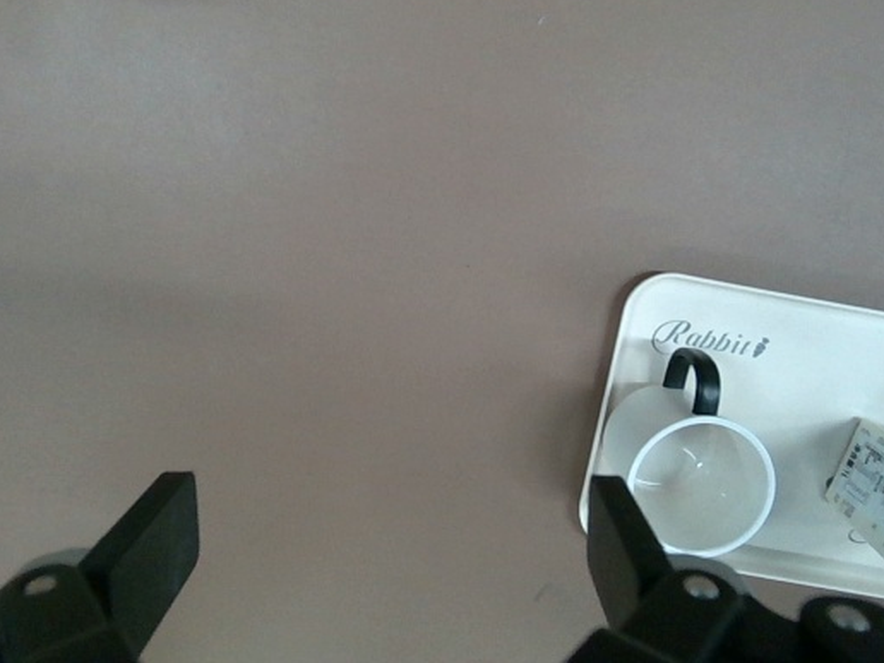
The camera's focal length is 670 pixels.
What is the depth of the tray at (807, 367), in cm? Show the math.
Real span ≈ 22.2 cm
Edges: (758, 576), (809, 298)
Apparent span = √((809 − 758)² + (576 − 298)²) = 283 px
Distance from the camera = focal length × real span / apparent span = 670 × 22.2 / 283 = 52.6 cm
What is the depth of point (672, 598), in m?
0.102
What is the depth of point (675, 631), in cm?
9.3
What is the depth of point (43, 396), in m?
0.513
